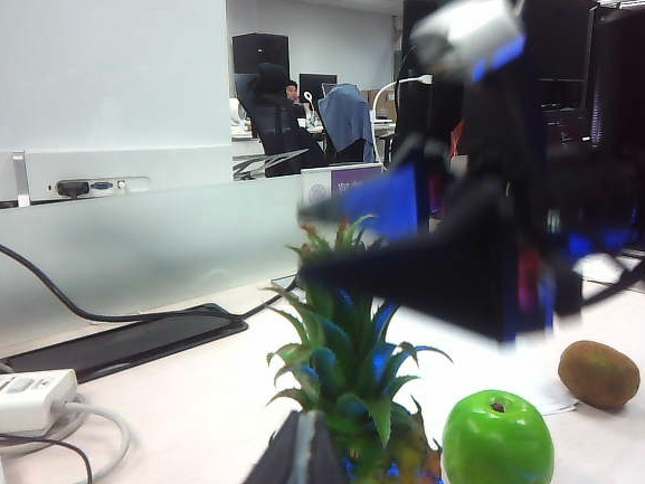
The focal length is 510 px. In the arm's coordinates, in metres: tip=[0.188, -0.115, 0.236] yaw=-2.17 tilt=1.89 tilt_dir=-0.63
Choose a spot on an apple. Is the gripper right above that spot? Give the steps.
Apple: at (495, 438)
Going straight down, the gripper lands: below the picture
Error right in the picture: about 0.092 m
Error up in the picture: about 0.223 m
Picture right, in the arm's axes = (cos(yaw), sin(yaw)) = (cos(-2.17), sin(-2.17)) = (-0.564, -0.826)
Picture up, in the arm's axes = (-sin(yaw), cos(yaw)) = (0.826, -0.564)
Move = error right * picture right + error up * picture up = 0.092 * (-0.564, -0.826) + 0.223 * (0.826, -0.564) = (0.132, -0.202) m
Goal = tip + move = (0.188, -0.115) + (0.132, -0.202) = (0.320, -0.317) m
Distance to move = sqrt(0.132^2 + (-0.202)^2) = 0.241 m
Lined up (within 0.02 m)? 0.241 >= 0.02, so no
